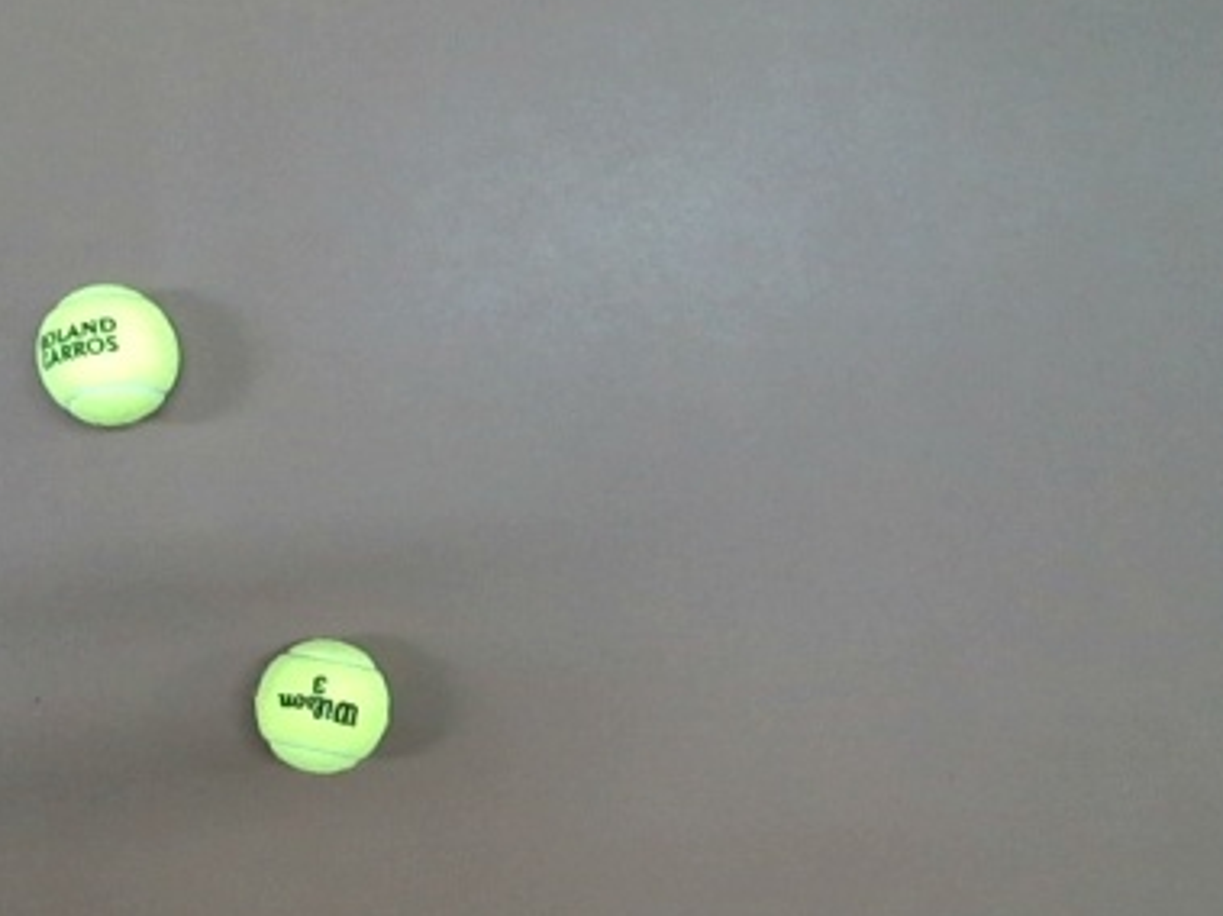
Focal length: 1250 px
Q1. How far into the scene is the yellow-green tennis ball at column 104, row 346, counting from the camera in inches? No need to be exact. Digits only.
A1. 23

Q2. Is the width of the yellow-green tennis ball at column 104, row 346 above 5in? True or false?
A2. False

